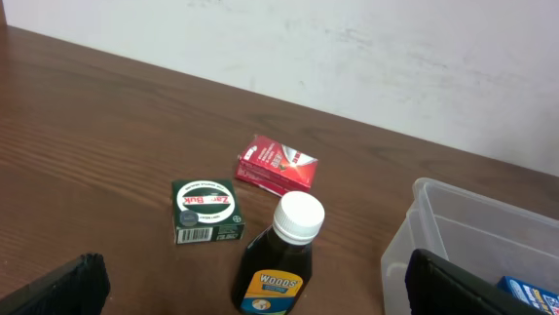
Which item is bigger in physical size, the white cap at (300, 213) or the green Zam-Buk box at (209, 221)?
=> green Zam-Buk box
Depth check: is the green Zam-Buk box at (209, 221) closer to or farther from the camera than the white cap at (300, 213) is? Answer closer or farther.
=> farther
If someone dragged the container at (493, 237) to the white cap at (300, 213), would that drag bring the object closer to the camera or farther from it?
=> closer
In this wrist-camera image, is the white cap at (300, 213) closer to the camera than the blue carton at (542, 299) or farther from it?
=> closer
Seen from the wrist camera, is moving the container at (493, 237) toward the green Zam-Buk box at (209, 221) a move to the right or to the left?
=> left
